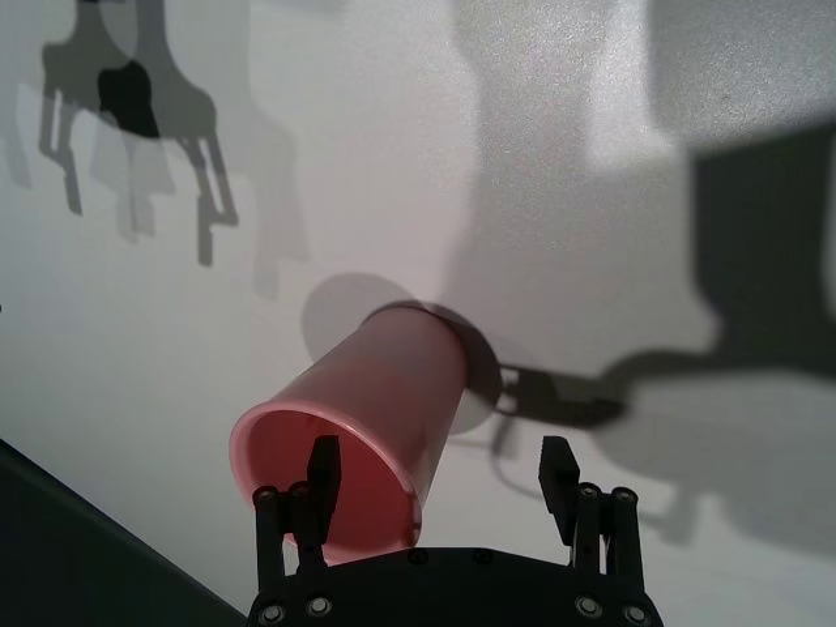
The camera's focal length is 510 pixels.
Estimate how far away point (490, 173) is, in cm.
18.1
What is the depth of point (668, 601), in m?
0.238
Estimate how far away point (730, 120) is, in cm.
14.9
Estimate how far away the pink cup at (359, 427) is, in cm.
16.2
